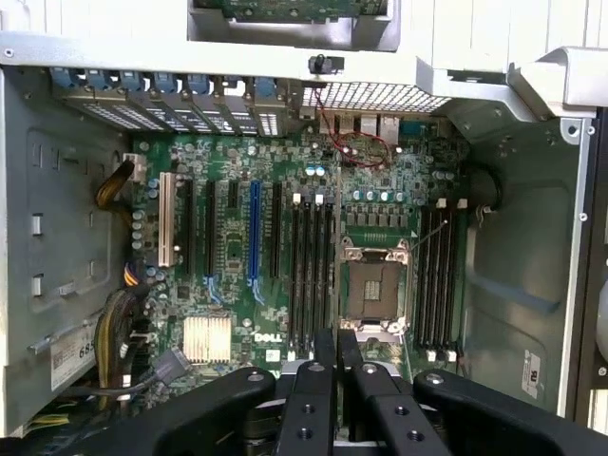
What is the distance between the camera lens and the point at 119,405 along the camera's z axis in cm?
33.3

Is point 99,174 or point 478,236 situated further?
point 478,236

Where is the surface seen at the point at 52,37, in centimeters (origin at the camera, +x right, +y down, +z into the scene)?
(-13.2, -10.3, 19.5)

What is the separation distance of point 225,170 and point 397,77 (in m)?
0.196

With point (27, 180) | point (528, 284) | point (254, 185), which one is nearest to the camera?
point (27, 180)

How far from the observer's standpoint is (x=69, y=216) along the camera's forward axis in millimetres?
266

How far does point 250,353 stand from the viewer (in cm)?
36.3

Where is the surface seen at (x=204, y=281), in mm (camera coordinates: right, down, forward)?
(-93, 47, 354)

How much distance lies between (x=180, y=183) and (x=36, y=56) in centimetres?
16.2

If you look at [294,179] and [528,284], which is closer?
[528,284]

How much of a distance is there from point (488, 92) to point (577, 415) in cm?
21.3

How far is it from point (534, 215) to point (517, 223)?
0.023m

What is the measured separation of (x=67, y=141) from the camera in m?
0.259

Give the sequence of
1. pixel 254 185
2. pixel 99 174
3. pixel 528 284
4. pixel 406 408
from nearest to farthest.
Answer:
pixel 406 408
pixel 528 284
pixel 99 174
pixel 254 185

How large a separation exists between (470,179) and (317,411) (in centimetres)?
33.3

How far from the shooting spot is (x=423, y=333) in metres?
0.374

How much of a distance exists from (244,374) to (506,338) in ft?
0.914

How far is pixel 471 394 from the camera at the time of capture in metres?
0.092

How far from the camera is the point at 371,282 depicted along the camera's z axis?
367mm

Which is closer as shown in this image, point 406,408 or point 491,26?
point 406,408

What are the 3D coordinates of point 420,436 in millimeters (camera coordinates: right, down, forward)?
(24, 41, 74)

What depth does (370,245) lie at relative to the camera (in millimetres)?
365

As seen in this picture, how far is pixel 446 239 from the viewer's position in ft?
1.207
